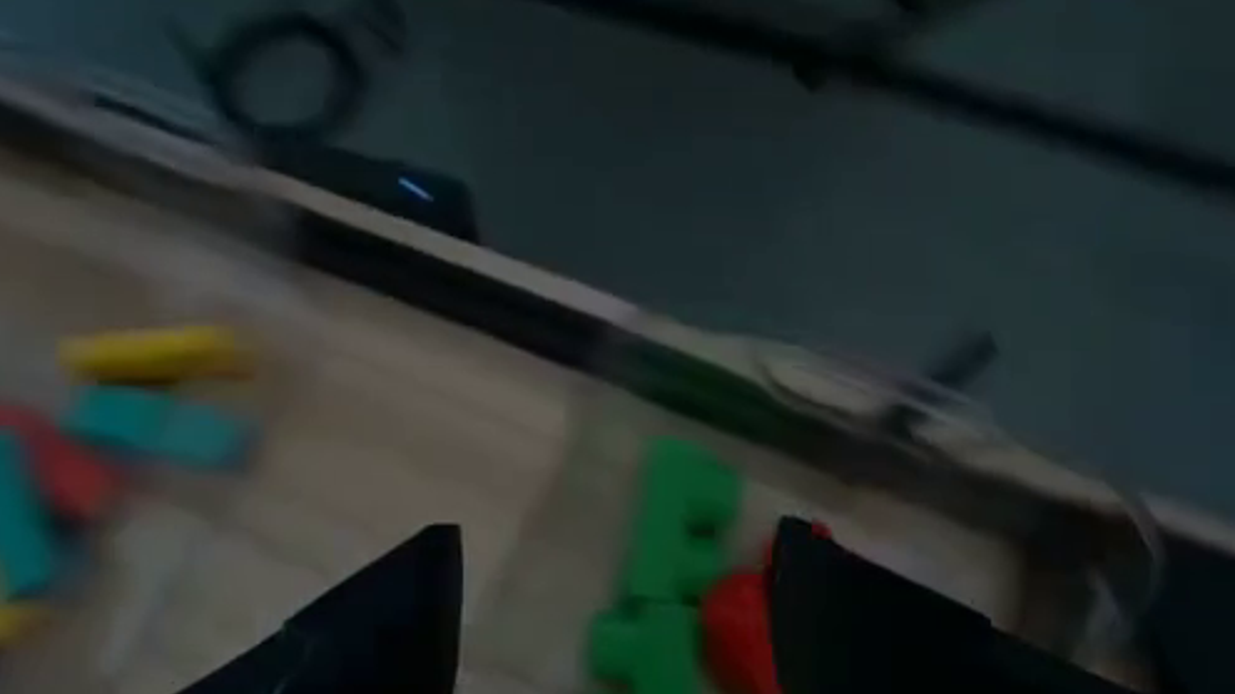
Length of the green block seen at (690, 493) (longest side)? Roughly 59mm
